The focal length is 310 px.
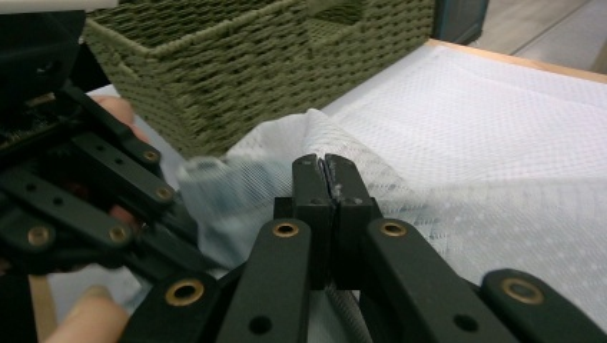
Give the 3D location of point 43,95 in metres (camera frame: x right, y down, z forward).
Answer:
(-0.101, -0.030, 0.120)

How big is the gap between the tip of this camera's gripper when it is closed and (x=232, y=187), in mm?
36

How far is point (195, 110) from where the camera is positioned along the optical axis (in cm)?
25.5

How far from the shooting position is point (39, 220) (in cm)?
10.8

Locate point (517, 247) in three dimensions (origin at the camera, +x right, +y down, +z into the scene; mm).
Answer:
(132, 47, 190)

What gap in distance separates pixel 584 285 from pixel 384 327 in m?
0.181

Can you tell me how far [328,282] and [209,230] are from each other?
0.173 feet

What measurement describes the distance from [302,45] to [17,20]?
23.3cm

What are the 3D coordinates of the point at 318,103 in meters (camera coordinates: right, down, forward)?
(0.017, -0.074, 0.342)

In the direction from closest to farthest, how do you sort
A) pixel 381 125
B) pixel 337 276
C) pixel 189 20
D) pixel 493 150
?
pixel 337 276 < pixel 493 150 < pixel 381 125 < pixel 189 20

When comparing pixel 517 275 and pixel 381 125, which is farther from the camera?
pixel 381 125

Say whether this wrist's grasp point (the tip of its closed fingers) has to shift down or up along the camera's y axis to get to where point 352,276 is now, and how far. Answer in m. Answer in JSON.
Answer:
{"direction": "down", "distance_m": 0.021}

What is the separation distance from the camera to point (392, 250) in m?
0.065

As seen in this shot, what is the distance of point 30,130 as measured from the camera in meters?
0.116

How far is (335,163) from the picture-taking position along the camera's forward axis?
10.5 centimetres

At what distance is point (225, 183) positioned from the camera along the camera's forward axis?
0.117m

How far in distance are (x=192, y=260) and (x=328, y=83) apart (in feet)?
0.886

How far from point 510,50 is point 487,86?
1787 mm

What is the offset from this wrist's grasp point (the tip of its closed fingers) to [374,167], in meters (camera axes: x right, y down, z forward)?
(0.024, -0.008, 0.030)

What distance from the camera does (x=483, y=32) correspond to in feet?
6.351

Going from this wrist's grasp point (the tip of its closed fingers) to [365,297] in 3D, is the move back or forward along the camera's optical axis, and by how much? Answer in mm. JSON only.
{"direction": "back", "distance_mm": 37}

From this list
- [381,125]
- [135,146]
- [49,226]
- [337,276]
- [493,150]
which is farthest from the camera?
[381,125]

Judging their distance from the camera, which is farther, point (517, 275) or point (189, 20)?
point (189, 20)

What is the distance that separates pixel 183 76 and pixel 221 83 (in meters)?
0.032

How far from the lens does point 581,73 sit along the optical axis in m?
0.344

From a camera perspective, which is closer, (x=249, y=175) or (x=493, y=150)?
(x=249, y=175)

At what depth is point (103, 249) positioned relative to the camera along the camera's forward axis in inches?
4.50
